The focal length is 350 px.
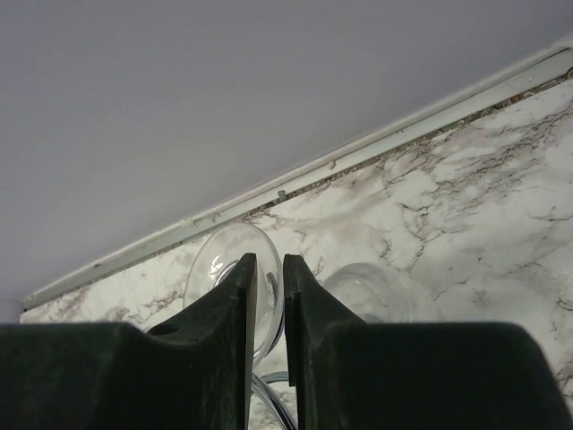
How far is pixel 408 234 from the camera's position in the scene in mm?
354

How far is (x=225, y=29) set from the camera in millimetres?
233

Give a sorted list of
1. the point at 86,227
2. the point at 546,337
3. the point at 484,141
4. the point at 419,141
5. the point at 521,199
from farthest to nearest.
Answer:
the point at 86,227 > the point at 419,141 > the point at 484,141 > the point at 521,199 > the point at 546,337

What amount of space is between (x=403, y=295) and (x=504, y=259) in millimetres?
96

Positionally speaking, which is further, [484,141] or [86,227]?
[86,227]

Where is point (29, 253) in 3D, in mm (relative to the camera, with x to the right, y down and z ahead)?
(-426, 61, 575)

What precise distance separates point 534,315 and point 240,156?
0.32 meters

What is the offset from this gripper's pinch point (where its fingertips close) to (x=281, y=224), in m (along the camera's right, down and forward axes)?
(-0.001, -0.009, 0.294)

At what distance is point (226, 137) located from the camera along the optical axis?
1.173ft

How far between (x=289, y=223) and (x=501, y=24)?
282 millimetres

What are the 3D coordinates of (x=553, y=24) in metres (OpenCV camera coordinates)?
(0.220, -0.159, 0.289)

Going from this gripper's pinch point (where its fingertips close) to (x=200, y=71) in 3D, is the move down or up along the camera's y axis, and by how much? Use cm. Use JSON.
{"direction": "up", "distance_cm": 12.8}

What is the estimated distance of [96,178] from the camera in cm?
38.6

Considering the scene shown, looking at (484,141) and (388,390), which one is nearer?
(388,390)

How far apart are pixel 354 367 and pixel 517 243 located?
331 mm

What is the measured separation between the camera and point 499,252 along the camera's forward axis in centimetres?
30.8

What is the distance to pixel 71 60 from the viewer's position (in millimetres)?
232

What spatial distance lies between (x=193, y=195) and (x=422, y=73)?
1.031ft

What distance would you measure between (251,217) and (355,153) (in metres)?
0.16

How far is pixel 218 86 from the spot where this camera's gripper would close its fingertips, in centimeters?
19.0

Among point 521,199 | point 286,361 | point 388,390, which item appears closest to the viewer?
point 388,390

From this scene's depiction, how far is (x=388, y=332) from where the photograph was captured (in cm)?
3.4

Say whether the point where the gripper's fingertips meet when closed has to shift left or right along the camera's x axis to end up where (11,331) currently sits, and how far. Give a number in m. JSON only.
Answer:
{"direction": "left", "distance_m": 0.020}

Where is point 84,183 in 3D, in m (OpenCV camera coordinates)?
(-0.227, -0.037, 0.390)

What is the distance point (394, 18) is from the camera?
251 millimetres

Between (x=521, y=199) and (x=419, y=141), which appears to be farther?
(x=419, y=141)

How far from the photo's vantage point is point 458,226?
32.9cm
